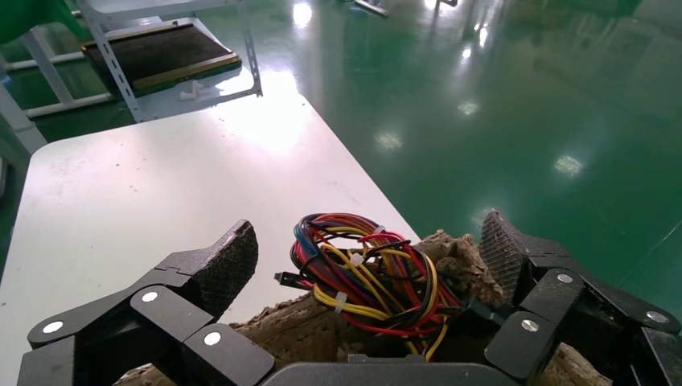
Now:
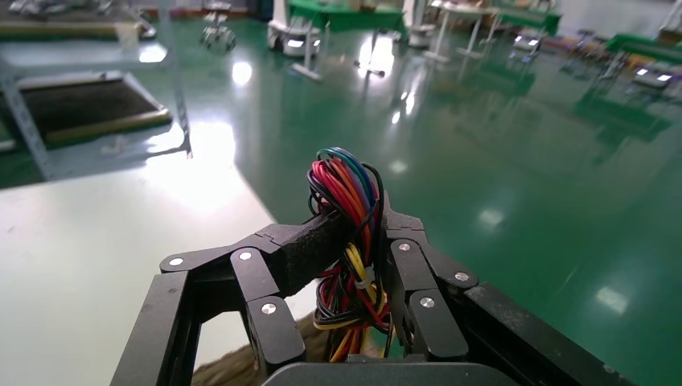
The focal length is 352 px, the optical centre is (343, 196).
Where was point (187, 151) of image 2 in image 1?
[258, 93]
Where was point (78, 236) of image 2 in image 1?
[173, 171]
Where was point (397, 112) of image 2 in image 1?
[469, 45]
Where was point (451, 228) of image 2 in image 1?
[529, 172]
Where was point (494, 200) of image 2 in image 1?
[578, 142]
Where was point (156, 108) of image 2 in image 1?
[225, 52]
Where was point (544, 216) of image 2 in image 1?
[643, 159]
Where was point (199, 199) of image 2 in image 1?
[277, 137]
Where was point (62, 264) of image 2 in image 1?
[163, 196]
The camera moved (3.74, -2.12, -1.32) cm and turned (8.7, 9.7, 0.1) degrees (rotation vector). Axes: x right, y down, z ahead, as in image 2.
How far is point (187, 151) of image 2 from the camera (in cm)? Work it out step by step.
Match in image 1: (258, 93)
Lens distortion: small
Corrected for the turn = (258, 93) rotated by (-8.7, -9.7, -0.1) degrees = (195, 145)
Shift in x = 195 - 187 = 8 px, too small to triangulate
Estimated depth ≈ 141.9 cm
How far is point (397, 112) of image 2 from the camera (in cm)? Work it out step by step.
Match in image 1: (469, 45)
Lens distortion: small
Corrected for the turn = (469, 45) rotated by (-8.7, -9.7, -0.1) degrees = (400, 110)
Shift in x = 400 - 397 = 3 px, too small to triangulate
Estimated depth ≈ 309.5 cm
